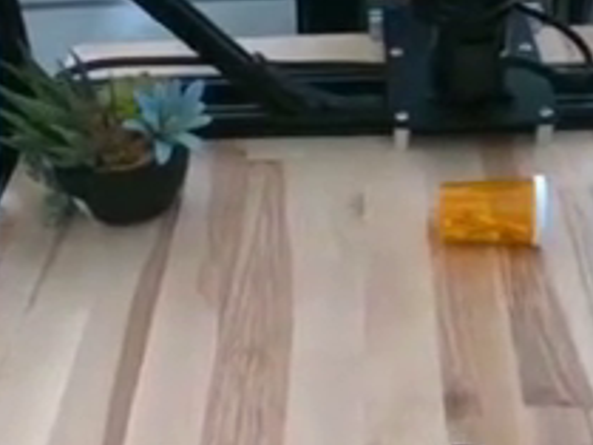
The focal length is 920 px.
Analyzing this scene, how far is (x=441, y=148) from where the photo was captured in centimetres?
72.5

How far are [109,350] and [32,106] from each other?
0.570ft

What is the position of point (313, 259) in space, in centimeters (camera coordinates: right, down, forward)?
(1.0, 2.6, 62.4)

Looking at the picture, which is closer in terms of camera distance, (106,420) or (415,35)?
(106,420)

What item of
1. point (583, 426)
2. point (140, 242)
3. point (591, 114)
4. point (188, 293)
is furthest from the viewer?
point (591, 114)

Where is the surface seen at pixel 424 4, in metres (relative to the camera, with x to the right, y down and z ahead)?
(0.092, -0.158, 0.706)

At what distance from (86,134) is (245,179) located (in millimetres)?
141

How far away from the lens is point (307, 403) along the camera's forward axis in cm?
51.8

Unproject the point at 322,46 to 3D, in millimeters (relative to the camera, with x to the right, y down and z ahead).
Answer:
(21, -159, 869)

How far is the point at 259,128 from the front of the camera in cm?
75.3

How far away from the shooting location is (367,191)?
26.97 inches

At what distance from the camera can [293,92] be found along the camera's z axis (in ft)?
2.441

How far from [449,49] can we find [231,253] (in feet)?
0.761

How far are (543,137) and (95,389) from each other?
401mm

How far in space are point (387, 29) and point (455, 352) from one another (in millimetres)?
377

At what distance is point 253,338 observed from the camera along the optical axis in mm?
564

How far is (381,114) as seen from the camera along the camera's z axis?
740 mm

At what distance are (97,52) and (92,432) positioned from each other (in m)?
0.443

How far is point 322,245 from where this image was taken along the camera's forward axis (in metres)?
0.638

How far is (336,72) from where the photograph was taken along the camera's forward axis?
2.600 ft

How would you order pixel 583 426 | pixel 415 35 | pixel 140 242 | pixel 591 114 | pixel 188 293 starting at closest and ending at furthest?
pixel 583 426, pixel 188 293, pixel 140 242, pixel 591 114, pixel 415 35

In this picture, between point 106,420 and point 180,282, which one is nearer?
point 106,420

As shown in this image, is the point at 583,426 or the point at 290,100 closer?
the point at 583,426
